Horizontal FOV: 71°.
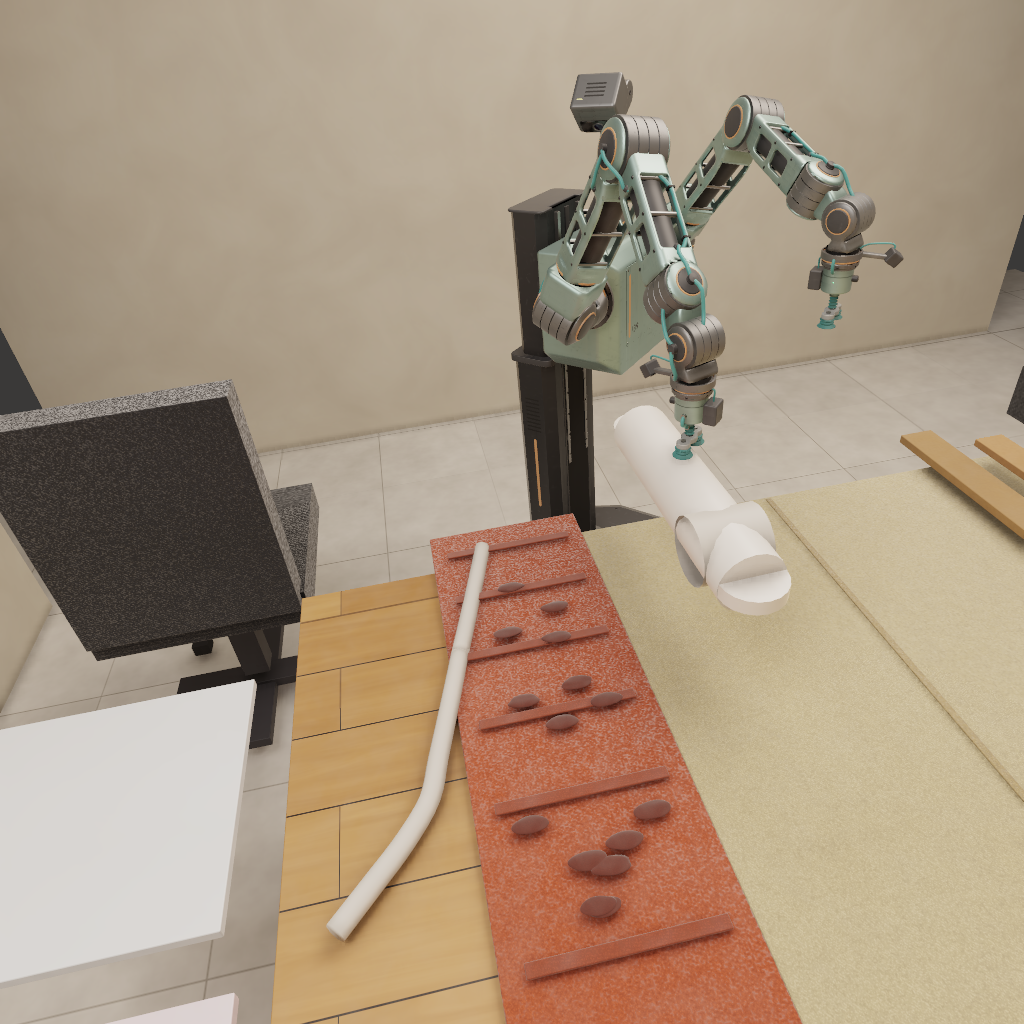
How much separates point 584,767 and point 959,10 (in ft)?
11.154

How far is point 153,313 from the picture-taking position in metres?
2.921

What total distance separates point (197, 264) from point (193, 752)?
235.2 centimetres

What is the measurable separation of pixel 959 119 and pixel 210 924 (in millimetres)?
3848

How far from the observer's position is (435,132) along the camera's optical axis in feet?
8.999

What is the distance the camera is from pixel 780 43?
9.157 feet

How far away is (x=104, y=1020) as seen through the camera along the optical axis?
1.483 metres

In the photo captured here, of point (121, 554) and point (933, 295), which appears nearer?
point (121, 554)

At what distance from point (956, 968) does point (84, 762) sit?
115.5cm

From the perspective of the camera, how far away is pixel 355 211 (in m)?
2.847

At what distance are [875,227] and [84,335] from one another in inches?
136.01

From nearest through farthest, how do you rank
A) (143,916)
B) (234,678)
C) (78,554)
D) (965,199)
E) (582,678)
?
(143,916) → (582,678) → (78,554) → (234,678) → (965,199)

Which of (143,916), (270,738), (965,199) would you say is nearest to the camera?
(143,916)

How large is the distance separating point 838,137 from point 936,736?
288.0cm

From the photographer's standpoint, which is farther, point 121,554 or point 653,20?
point 653,20

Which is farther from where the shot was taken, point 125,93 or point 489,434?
point 489,434

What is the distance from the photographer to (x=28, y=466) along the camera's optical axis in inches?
53.20

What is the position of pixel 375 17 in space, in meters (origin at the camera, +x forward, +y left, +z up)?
(2.508, 0.474, 1.717)

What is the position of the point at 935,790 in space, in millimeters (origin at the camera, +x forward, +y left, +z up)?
(937, -549, -361)

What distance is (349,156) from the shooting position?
8.972 feet

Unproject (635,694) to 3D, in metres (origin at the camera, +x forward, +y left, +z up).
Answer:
(1.092, -0.187, -0.276)

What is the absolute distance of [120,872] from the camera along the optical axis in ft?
3.041

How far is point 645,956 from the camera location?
2.647 feet
